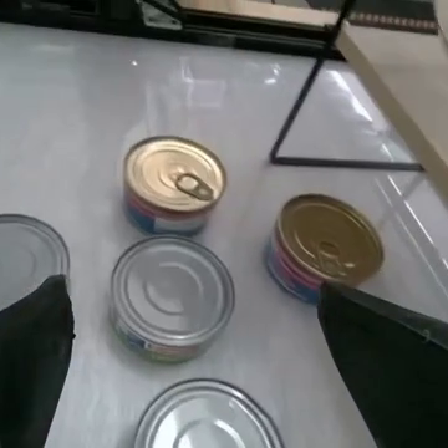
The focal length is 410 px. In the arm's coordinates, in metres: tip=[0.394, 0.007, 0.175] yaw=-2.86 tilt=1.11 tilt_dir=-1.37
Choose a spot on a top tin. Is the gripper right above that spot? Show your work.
Top tin: pixel (174, 173)
Going straight down, the gripper lands: below the picture
Error right in the picture ≈ 0.015 m
Error up in the picture ≈ 0.197 m
Picture right, in the arm's axes = (cos(yaw), sin(yaw)) = (cos(-2.86), sin(-2.86)) = (-0.961, -0.278)
Picture up, in the arm's axes = (-sin(yaw), cos(yaw)) = (0.278, -0.961)
Move = error right × picture right + error up × picture up = 0.015 × (-0.961, -0.278) + 0.197 × (0.278, -0.961) = (0.040, -0.193) m
Target = tip + move = (0.394, 0.007) + (0.040, -0.193) = (0.434, -0.186) m
Distance to move = √(0.040² + (-0.193)²) = 0.197 m
Lined up (within 0.02 m)? 0.197 ≥ 0.02, so no
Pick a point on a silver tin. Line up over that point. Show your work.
Silver tin: pixel (0, 255)
Going straight down, the gripper lands: below the picture
Error right in the picture ≈ -0.102 m
Error up in the picture ≈ 0.110 m
Picture right, in the arm's axes = (cos(yaw), sin(yaw)) = (cos(-2.86), sin(-2.86)) = (-0.961, -0.278)
Picture up, in the arm's axes = (-sin(yaw), cos(yaw)) = (0.278, -0.961)
Move = error right × picture right + error up × picture up = -0.102 × (-0.961, -0.278) + 0.110 × (0.278, -0.961) = (0.129, -0.077) m
Target = tip + move = (0.394, 0.007) + (0.129, -0.077) = (0.523, -0.070) m
Distance to move = √(0.129² + (-0.077)²) = 0.150 m
Already lined up (within 0.02 m)? 0.150 ≥ 0.02, so no
